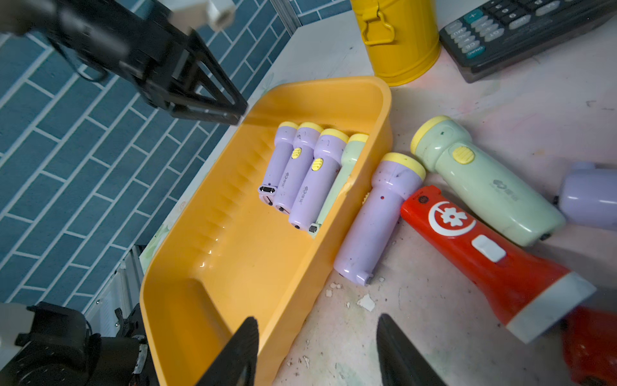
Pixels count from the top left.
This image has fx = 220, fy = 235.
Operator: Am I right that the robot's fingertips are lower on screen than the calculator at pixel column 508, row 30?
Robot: Yes.
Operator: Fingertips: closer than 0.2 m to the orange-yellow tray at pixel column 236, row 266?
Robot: no
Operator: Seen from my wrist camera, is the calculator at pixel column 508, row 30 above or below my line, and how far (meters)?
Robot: Relative to where the jaws point in the wrist view, the calculator is 0.137 m up.
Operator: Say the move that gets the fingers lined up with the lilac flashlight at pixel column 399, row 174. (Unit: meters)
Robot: To line the gripper up with the lilac flashlight at pixel column 399, row 174, it should move 0.080 m to the right and 0.017 m up.
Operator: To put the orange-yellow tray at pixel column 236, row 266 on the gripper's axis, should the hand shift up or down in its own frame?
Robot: In the gripper's frame, pointing straight at the orange-yellow tray at pixel column 236, row 266 requires the gripper to move down.
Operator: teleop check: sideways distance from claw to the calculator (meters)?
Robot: The left/right displacement of the calculator relative to the tool tip is 0.209 m to the right.
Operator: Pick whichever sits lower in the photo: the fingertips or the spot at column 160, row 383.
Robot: In the photo, the spot at column 160, row 383 appears lower than the fingertips.
